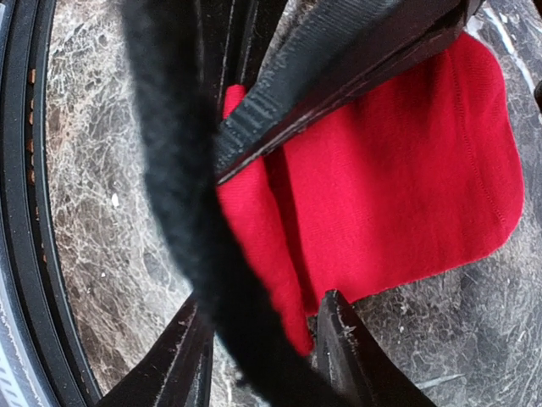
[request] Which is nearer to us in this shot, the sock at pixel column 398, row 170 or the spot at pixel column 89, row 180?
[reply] sock at pixel column 398, row 170
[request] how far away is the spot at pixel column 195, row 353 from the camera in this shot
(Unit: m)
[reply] 0.062
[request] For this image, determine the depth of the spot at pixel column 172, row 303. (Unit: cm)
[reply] 10.8
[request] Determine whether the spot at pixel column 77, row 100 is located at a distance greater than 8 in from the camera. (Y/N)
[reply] N
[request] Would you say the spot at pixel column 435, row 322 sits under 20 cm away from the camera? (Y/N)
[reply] Y
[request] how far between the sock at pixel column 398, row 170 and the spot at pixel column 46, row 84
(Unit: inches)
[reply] 6.5
